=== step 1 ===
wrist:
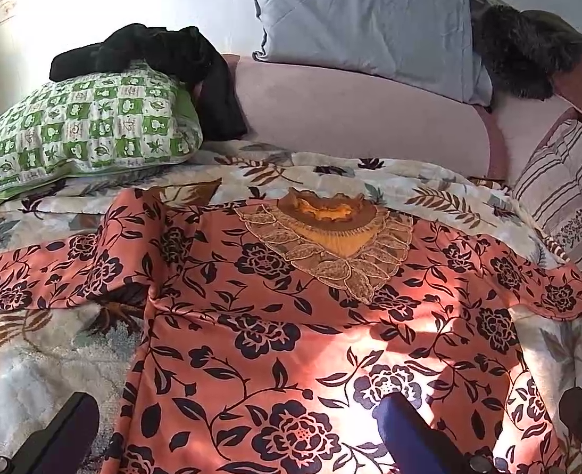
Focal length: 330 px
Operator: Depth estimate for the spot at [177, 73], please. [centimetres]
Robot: I'd estimate 61.4 cm.
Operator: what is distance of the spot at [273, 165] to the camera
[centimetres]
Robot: The depth is 64.2 cm.
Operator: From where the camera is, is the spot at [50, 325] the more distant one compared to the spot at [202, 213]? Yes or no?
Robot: No
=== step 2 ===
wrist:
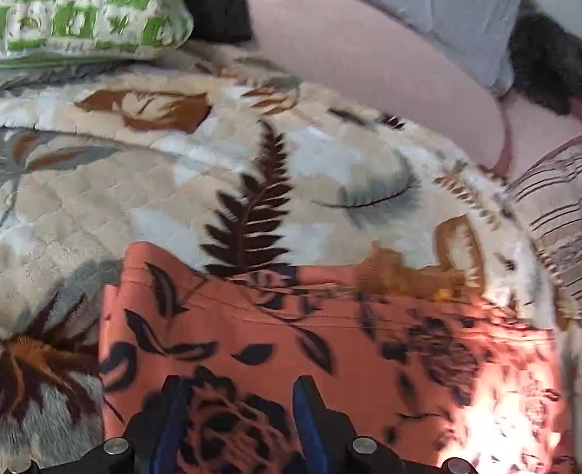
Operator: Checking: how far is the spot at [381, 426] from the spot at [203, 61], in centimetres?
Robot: Looks like 44.1 cm.
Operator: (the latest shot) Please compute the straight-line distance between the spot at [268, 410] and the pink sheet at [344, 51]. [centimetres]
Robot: roughly 50.5 cm
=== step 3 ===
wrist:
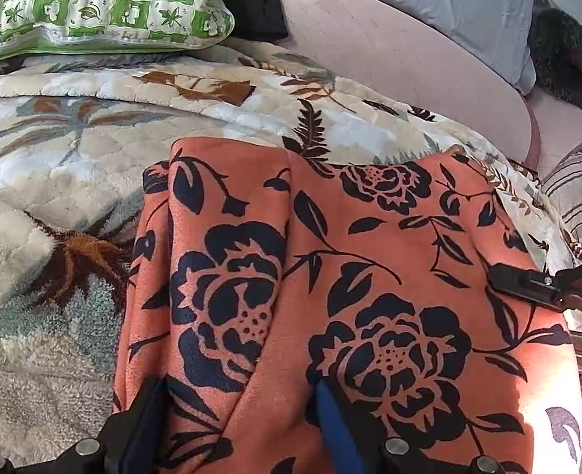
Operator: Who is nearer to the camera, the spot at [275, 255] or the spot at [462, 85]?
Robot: the spot at [275, 255]
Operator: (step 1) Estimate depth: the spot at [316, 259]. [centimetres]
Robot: Its depth is about 43.0 cm.
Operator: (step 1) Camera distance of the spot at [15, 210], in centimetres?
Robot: The spot at [15, 210] sits about 45.7 cm away.
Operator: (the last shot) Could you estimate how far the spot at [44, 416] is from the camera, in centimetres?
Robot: It's roughly 8.3 cm from the lens.
